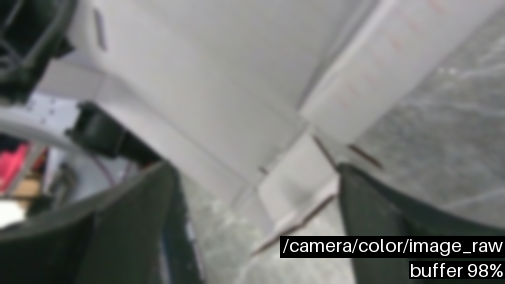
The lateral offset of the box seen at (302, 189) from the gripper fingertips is 2.4 centimeters to the right.
